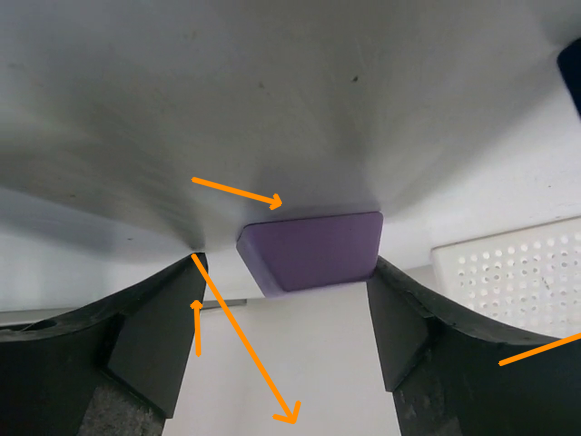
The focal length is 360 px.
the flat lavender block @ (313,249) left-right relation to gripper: right
